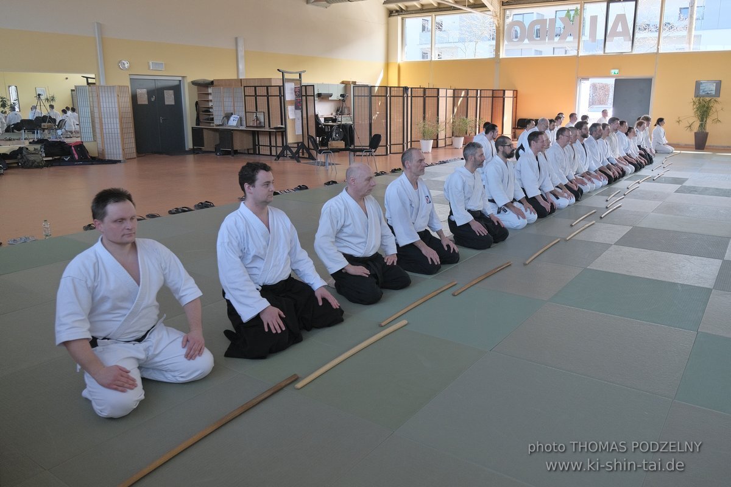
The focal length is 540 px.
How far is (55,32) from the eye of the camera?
13.8 metres

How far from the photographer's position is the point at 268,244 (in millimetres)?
3697

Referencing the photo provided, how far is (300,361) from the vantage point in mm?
3549

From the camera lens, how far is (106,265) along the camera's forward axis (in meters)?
2.85

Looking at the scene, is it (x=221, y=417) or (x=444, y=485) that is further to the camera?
(x=221, y=417)

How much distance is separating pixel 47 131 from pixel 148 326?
13785mm

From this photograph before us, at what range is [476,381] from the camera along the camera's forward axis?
3.27m

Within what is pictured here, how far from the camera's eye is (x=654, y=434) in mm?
2732

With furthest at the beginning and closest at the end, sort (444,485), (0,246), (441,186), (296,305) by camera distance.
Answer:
(441,186) → (0,246) → (296,305) → (444,485)

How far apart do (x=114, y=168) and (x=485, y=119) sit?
45.8 ft

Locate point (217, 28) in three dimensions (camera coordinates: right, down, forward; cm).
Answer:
(-482, -701, 1762)

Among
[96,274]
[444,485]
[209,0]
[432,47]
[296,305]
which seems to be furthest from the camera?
[432,47]

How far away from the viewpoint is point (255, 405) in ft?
9.82

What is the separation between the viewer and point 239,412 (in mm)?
2900

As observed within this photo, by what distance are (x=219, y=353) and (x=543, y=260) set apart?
3.65 m

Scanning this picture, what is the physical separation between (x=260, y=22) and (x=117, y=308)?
18048 millimetres

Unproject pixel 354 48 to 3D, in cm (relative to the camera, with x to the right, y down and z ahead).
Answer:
(-48, -838, 2319)

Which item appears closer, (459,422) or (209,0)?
(459,422)

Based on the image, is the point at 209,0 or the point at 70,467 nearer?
the point at 70,467

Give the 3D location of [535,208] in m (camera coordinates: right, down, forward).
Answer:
(2.47, -0.51, 7.86)

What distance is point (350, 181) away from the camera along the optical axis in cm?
440

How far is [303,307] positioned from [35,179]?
410 inches

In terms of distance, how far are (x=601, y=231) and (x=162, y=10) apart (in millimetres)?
14521
